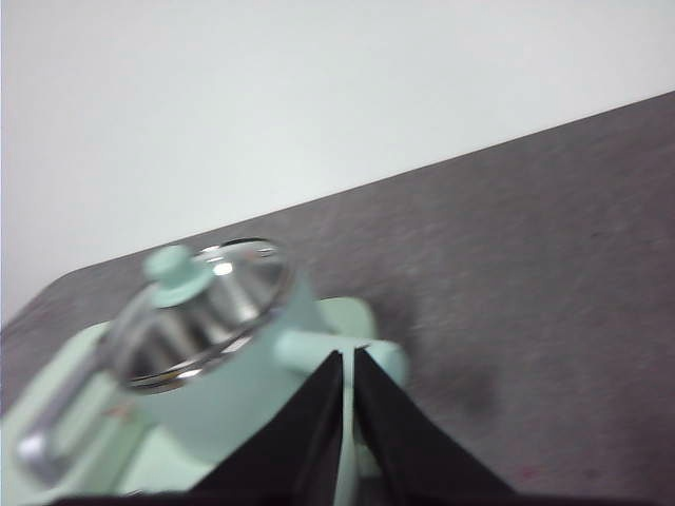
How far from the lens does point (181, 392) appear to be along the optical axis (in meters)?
0.30

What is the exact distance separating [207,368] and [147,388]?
42 millimetres

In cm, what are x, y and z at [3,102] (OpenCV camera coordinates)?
(-60.7, -26.5, 84.2)

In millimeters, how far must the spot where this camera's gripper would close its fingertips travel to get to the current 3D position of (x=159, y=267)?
243

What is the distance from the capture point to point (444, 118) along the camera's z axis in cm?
70.8

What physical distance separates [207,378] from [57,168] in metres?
0.80

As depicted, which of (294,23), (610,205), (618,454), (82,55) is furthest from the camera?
(82,55)

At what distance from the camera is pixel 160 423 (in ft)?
1.06

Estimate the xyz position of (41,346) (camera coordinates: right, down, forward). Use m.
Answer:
(-0.492, 0.153, 0.772)

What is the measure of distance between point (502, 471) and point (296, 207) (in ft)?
1.95

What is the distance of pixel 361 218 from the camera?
0.69 metres

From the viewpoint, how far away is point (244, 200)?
86.1 centimetres

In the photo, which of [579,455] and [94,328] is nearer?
[579,455]

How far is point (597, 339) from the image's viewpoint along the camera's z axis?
0.36 meters

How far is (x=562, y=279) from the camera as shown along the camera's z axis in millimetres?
431

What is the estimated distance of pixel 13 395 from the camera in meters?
0.67

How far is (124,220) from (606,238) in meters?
0.84

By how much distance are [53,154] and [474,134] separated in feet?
2.47

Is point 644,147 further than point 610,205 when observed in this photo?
Yes

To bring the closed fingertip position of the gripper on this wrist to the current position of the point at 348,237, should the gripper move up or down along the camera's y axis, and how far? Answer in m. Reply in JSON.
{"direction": "up", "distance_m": 0.049}

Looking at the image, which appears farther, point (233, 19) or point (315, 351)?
point (233, 19)

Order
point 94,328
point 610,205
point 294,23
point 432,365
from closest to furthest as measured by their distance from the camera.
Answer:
point 432,365
point 610,205
point 94,328
point 294,23

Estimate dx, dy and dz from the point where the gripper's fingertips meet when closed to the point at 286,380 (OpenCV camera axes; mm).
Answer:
(-41, 57, 197)

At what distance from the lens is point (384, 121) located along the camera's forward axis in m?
0.73

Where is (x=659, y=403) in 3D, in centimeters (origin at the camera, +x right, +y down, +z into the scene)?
(20.1, 9.7, 30.6)

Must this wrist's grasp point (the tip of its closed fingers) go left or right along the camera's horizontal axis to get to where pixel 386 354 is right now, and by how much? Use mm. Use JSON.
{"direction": "right", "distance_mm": 22}

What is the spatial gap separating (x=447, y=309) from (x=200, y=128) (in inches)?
21.48
